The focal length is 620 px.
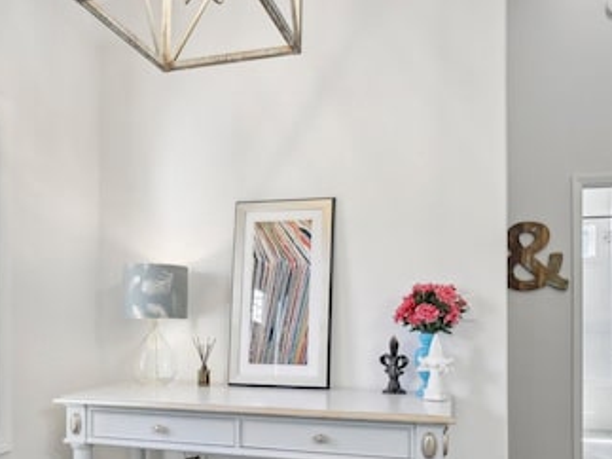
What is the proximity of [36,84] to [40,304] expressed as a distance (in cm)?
104

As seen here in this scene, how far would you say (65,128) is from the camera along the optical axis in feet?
10.5

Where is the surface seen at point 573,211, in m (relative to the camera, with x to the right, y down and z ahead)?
(1.82, -0.11, 4.30)

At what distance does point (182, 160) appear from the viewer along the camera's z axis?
337 centimetres

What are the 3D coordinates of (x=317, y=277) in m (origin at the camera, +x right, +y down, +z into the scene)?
(0.05, 0.25, 3.05)

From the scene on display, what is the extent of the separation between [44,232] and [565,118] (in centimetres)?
344

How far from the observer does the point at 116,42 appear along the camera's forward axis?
352cm

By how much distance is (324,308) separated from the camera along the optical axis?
9.90 ft

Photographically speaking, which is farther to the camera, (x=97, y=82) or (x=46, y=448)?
(x=97, y=82)

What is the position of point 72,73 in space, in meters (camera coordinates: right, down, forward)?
(-1.21, -0.80, 3.28)

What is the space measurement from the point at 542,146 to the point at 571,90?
42 cm

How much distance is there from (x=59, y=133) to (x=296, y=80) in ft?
4.02

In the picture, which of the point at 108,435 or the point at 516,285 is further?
the point at 516,285

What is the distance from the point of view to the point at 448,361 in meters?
2.58

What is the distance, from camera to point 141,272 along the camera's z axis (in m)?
2.95

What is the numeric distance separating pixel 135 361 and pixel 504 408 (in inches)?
75.7

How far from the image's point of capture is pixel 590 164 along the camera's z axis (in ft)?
14.2

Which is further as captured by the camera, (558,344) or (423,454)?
(558,344)

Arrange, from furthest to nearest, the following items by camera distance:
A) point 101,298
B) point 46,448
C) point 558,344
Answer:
point 558,344 > point 101,298 > point 46,448

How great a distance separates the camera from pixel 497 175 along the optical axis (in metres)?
2.93

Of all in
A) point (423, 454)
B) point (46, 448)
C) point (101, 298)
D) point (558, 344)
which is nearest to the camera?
point (423, 454)

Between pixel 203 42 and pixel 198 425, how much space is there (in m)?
2.05

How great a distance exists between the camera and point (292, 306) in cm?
307
